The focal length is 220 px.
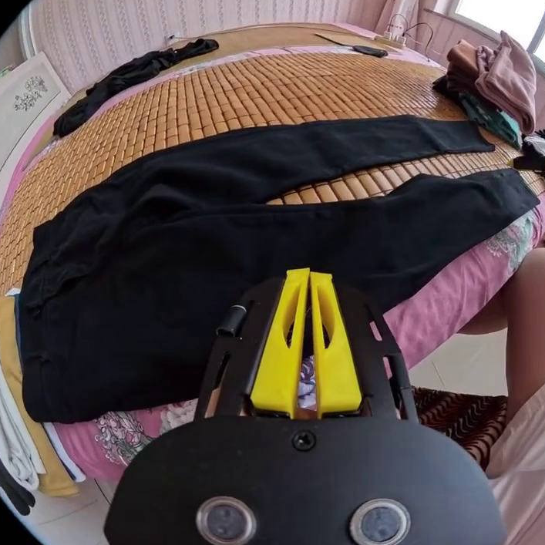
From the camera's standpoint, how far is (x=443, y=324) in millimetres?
235

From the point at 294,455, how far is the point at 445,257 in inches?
12.40

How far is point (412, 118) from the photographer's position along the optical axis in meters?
0.377

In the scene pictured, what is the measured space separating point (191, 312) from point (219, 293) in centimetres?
3.9

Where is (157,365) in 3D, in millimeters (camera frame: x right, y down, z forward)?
(-133, 103, 218)

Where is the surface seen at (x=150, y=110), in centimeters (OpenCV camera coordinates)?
(-37.2, -44.9, 47.4)

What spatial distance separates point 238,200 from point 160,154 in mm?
216

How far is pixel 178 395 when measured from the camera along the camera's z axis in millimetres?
214

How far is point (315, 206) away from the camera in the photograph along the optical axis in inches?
10.81

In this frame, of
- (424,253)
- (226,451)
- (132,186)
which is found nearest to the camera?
(226,451)

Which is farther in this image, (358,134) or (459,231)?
(358,134)

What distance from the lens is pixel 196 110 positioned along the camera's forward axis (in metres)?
0.435

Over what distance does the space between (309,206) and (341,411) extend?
255 mm

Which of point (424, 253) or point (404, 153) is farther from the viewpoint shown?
point (404, 153)

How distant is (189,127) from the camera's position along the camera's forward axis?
0.407 metres

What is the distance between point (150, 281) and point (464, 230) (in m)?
0.461

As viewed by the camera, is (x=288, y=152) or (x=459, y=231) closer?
(x=459, y=231)

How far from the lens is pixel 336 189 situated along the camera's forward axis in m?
0.306

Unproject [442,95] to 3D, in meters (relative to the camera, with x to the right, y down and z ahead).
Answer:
(0.613, -0.698, 0.487)

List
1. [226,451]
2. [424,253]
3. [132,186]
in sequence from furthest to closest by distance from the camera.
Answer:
1. [132,186]
2. [424,253]
3. [226,451]

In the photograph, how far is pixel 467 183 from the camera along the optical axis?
10.94 inches

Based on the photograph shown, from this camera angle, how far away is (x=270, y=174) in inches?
12.39

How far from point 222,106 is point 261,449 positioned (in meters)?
0.597
